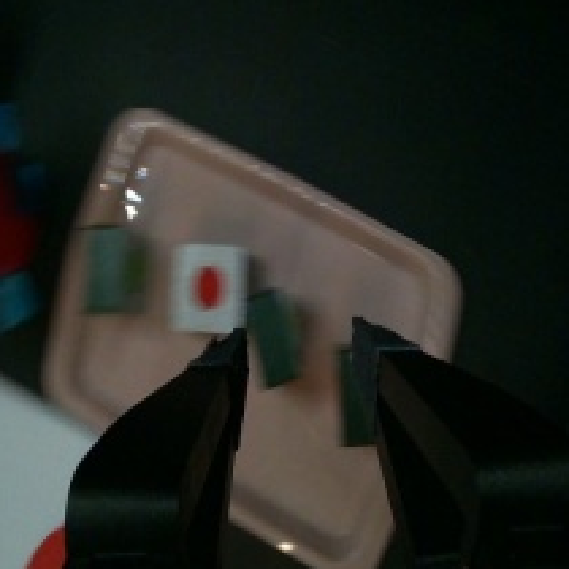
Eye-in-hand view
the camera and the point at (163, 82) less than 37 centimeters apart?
Yes.
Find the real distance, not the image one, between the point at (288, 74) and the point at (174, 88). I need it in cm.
7 centimeters.
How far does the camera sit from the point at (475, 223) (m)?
0.24 meters.
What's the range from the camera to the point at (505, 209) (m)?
0.24 meters.
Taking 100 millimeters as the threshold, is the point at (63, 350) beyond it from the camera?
Yes.
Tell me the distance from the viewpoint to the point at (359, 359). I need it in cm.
13 centimeters.
